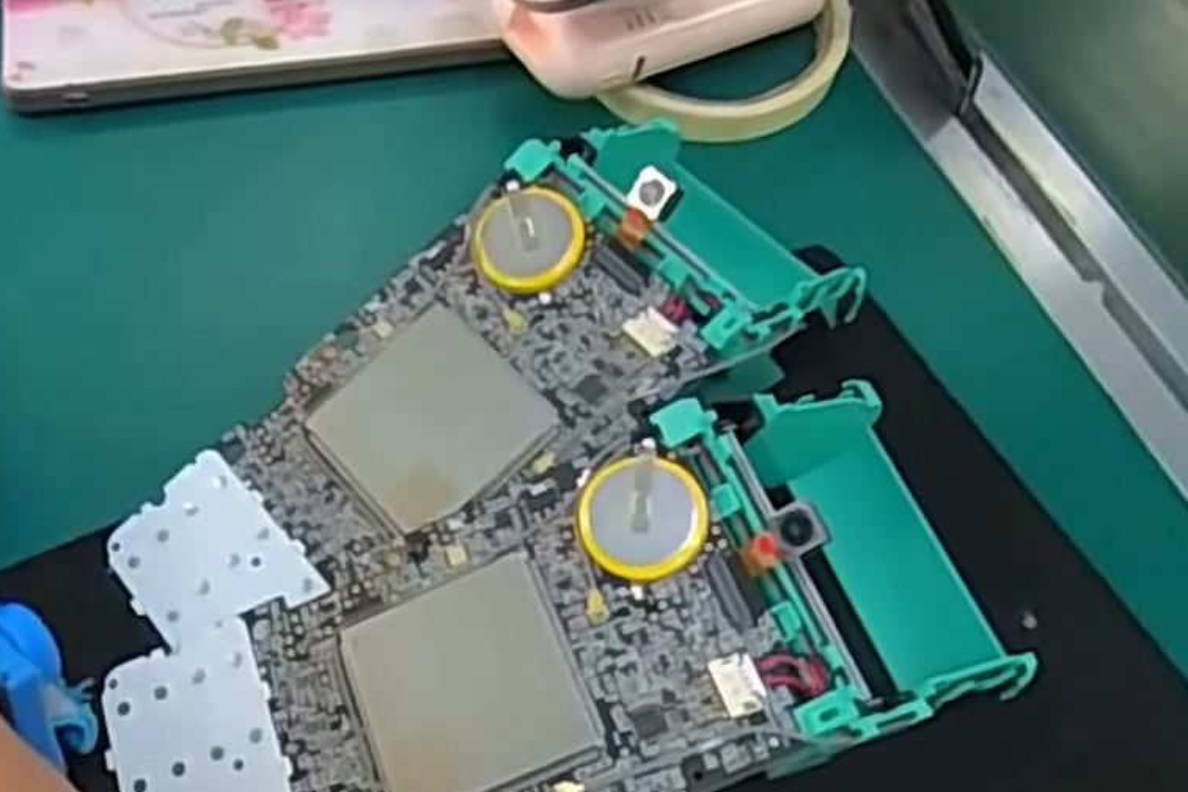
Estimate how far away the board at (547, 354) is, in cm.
27.6
